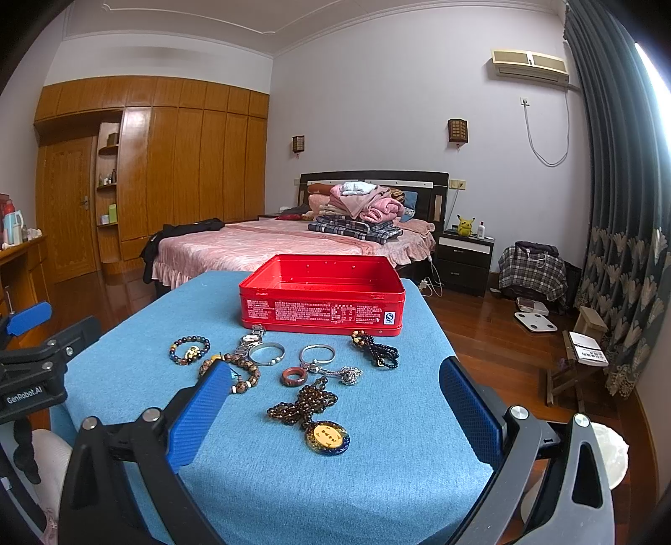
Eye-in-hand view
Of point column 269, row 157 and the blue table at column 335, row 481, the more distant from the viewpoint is point column 269, row 157.
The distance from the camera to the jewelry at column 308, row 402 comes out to 22 cm.
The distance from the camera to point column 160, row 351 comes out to 29 cm.
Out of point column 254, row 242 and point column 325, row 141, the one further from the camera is point column 325, row 141.
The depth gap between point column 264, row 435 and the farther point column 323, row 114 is 260 cm.
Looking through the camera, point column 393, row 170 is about 249 cm away.
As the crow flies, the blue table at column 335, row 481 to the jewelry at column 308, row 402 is 8 cm.
